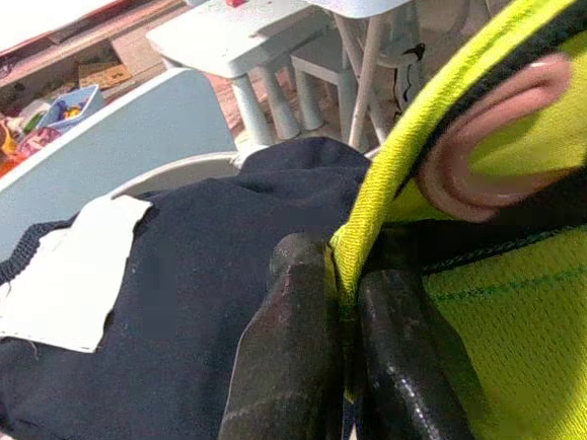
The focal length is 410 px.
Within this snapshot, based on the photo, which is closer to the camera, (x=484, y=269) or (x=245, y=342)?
(x=245, y=342)

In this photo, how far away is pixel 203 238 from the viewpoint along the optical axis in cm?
29.5

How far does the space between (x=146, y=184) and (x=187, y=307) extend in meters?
0.260

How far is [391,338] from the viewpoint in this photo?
0.060 meters

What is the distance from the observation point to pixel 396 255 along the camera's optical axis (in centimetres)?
7.5

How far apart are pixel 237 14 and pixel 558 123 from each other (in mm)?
1268

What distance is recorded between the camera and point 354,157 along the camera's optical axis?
0.407 m

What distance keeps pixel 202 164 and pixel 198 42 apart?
762mm

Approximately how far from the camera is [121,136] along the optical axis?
51.0 centimetres

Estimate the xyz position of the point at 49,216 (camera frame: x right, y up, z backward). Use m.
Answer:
(-0.274, 0.004, -0.471)

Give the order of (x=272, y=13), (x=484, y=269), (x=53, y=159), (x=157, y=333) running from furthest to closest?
(x=272, y=13)
(x=53, y=159)
(x=157, y=333)
(x=484, y=269)

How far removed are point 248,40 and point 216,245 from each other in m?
0.871

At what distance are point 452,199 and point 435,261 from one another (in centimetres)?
2.1

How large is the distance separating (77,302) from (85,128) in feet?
0.892

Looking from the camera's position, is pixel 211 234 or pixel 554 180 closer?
pixel 554 180

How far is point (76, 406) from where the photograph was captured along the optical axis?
252 mm

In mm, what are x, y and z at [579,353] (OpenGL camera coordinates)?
(61, -28, -85)

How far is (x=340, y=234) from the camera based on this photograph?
86 millimetres

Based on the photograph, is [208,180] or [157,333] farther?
[208,180]

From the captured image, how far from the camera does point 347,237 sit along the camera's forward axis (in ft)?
0.238

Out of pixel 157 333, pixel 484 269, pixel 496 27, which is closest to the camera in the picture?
pixel 496 27

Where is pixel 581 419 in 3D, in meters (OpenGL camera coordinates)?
(0.065, -0.045, -0.090)

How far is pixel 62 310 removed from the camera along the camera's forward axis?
28.9cm
